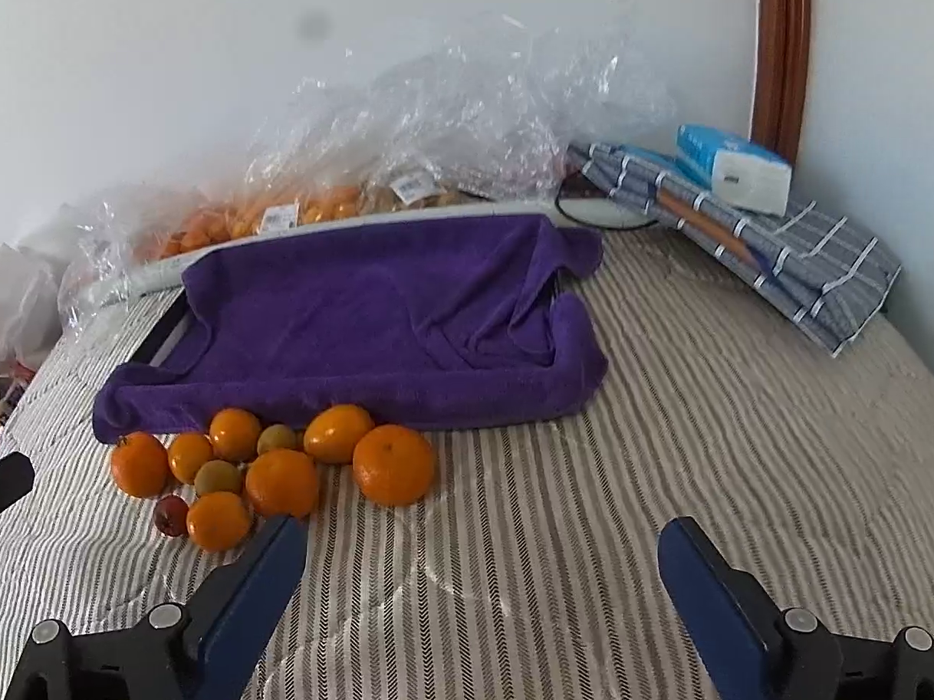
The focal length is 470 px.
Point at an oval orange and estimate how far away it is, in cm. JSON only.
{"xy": [393, 461], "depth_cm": 22.5}
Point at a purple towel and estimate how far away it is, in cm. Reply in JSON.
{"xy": [443, 323], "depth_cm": 33.1}
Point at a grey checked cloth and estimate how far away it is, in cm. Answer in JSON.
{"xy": [823, 271], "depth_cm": 30.0}
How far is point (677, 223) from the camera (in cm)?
36.6
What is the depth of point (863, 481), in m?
0.21
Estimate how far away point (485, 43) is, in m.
0.37
